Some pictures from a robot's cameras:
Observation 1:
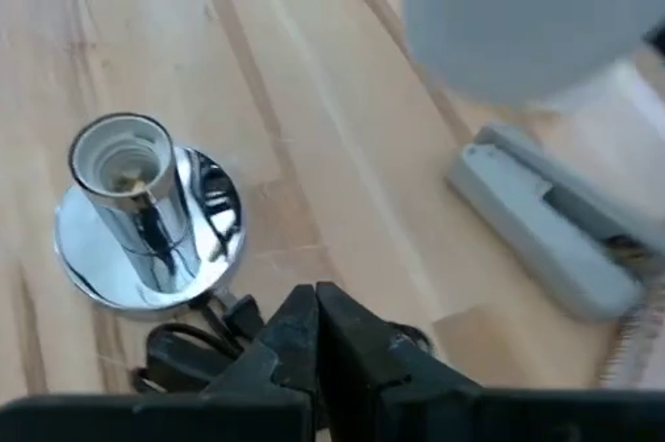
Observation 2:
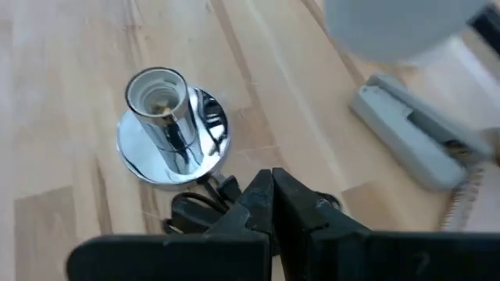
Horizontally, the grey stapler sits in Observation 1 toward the right.
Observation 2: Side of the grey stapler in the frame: right.
